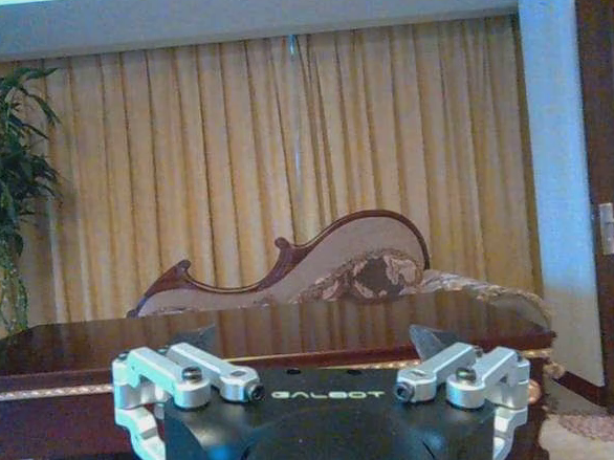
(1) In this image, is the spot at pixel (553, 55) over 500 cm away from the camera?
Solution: no
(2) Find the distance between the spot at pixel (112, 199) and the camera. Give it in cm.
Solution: 281.4 cm
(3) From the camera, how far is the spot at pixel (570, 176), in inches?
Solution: 83.8 in
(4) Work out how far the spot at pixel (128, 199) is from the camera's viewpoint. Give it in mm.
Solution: 2816 mm
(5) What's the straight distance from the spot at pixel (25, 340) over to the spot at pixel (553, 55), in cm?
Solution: 261.1 cm
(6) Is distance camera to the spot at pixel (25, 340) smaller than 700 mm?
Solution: no
